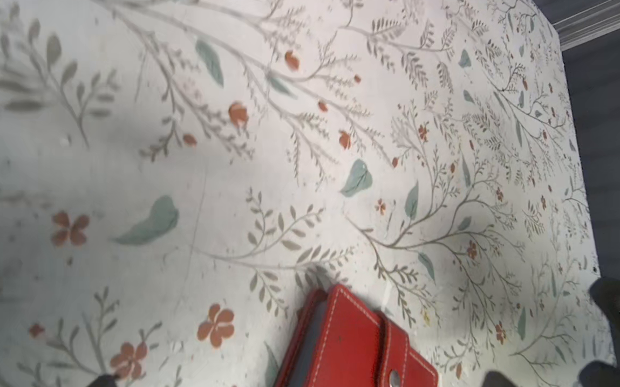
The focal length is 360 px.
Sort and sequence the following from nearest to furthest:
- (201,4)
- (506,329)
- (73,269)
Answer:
1. (73,269)
2. (201,4)
3. (506,329)

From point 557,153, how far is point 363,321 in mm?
491

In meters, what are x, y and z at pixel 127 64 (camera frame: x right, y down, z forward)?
(-0.076, -0.050, 0.147)

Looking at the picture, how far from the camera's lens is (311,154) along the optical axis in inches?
8.26

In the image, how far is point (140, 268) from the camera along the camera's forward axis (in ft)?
0.456

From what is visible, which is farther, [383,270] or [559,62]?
[559,62]

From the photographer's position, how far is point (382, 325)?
0.203m

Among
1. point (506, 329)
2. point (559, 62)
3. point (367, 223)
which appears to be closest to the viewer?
point (367, 223)

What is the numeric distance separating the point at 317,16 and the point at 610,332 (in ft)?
2.046

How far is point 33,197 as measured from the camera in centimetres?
11.9

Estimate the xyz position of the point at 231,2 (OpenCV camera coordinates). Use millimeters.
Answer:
(-42, -94, 188)

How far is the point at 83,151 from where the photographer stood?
0.432ft

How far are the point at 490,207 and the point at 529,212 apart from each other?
10.4cm

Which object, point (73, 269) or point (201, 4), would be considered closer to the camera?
point (73, 269)

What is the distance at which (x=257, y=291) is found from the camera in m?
0.173

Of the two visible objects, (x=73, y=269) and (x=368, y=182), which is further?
(x=368, y=182)

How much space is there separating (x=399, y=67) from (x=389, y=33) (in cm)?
2.6

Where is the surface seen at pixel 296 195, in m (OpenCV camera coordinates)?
(-0.008, 0.001, 0.197)

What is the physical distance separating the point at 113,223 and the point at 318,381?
0.350ft

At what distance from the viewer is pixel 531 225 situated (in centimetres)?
42.3

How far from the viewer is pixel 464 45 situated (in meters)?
0.382

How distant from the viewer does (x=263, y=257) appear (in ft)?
0.584

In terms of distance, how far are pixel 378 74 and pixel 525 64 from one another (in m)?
0.350
